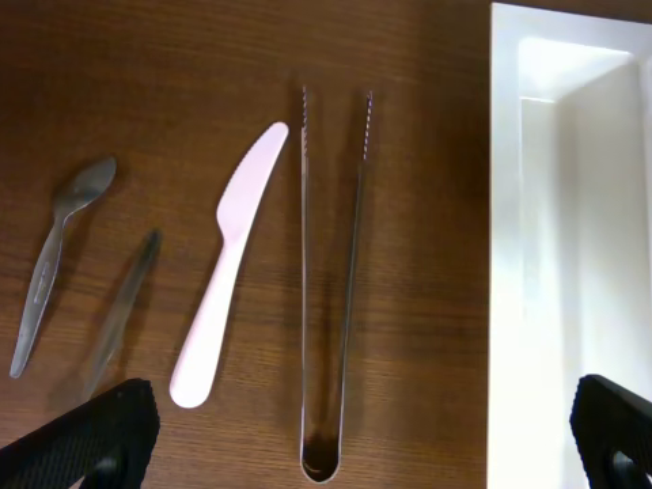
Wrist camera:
Work out whether pixel <63, 86> or pixel <143, 450> is the more distant one.
=> pixel <63, 86>
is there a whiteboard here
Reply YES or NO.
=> NO
So how far away from us is pixel <212, 319> in this picture (centimeters)? Leave out the unit.
=> 25.4
